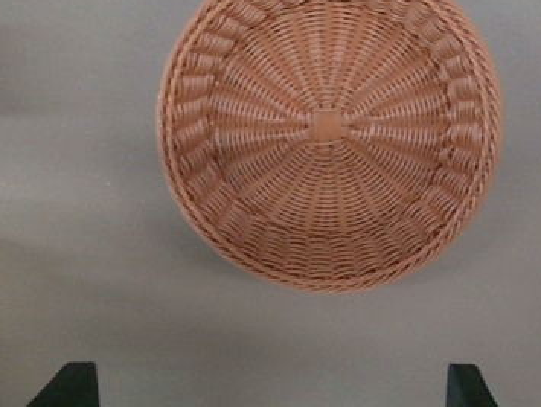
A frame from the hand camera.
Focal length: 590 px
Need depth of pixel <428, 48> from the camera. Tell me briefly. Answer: About 50.6 centimetres from the camera.
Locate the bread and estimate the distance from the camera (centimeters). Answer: I can't see the bread here.
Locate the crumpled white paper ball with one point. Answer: I don't see any crumpled white paper ball in this image.
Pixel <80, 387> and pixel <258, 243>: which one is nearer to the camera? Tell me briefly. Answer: It looks like pixel <80, 387> is nearer.
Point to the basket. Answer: <329, 118>
